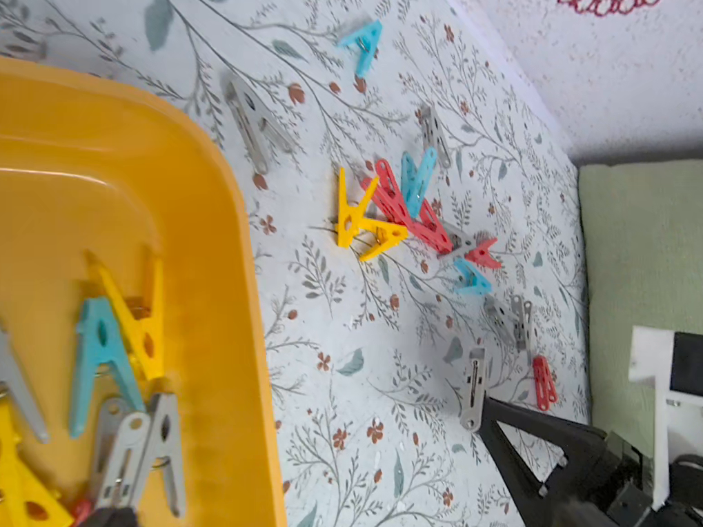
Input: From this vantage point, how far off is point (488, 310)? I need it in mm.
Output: 479 mm
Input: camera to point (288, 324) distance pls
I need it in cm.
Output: 29.6 cm
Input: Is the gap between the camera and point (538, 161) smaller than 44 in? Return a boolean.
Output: true
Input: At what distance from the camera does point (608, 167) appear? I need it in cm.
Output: 70.9 cm
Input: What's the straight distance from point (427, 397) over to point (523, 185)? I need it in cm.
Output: 32.2 cm
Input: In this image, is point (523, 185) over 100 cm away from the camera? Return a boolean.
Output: false
